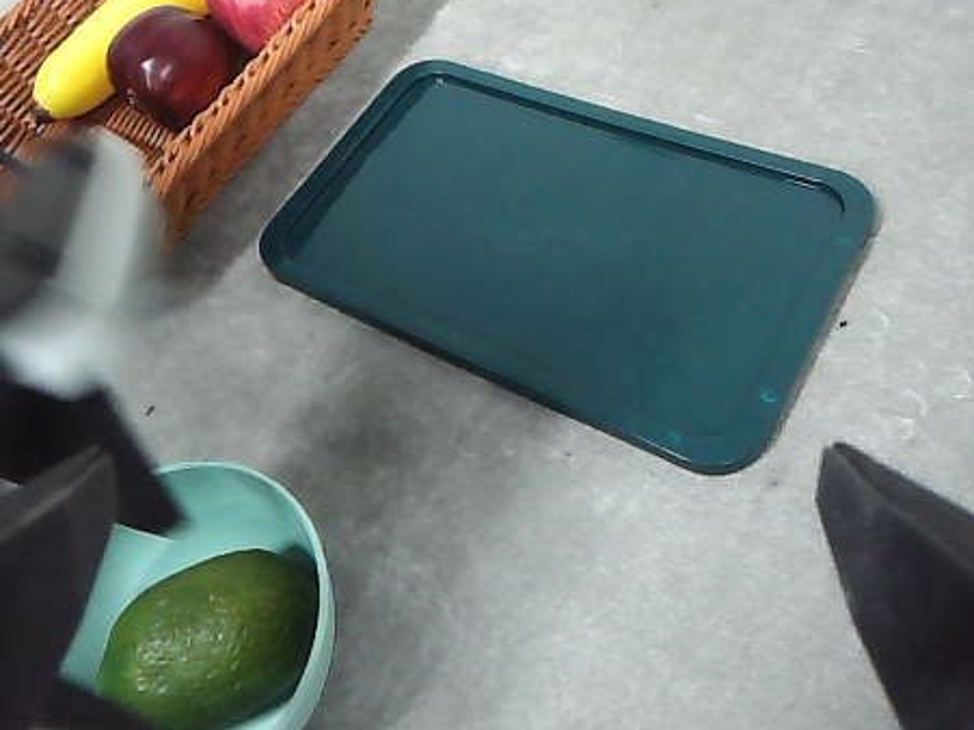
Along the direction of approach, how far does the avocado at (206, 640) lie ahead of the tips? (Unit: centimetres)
15.7 cm

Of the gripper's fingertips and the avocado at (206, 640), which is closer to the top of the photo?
the gripper's fingertips

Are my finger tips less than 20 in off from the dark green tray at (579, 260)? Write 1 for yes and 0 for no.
1

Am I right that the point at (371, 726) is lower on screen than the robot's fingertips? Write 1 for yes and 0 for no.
1

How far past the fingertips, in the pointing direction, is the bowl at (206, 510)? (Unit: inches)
8.3 in

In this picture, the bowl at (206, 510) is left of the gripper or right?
left

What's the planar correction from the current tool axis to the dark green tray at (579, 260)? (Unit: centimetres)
right 5.3 cm, then down 10.1 cm

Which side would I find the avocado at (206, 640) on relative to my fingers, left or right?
left

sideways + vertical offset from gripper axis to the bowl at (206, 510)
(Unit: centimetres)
left 10.1 cm, then down 16.2 cm

